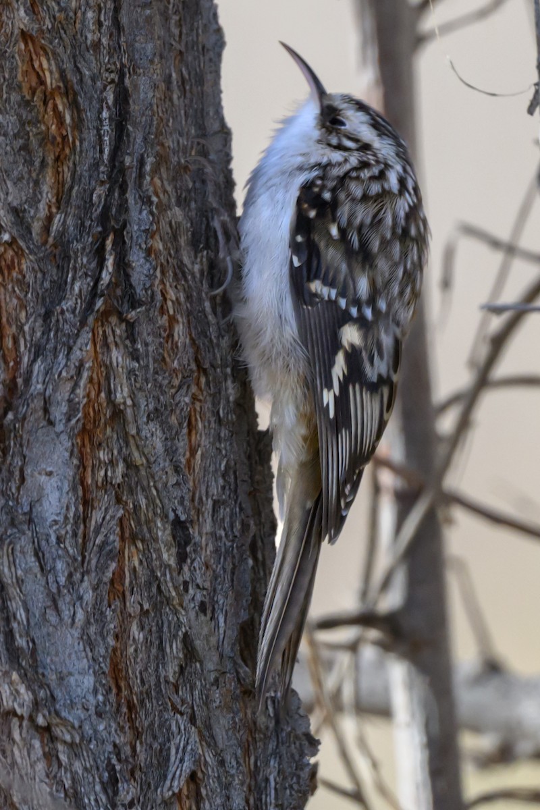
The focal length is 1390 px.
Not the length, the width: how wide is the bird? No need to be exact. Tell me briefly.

The bird: about 30mm.

